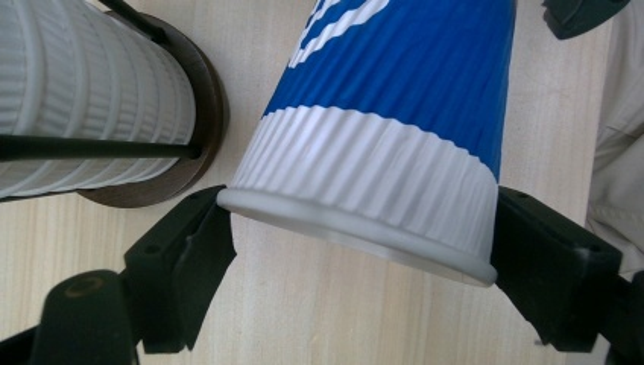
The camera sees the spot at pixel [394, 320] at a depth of 18.9 cm.
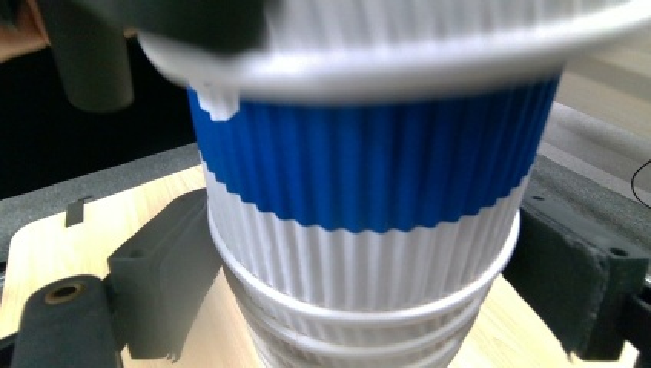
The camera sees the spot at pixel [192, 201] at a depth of 8.2 cm.
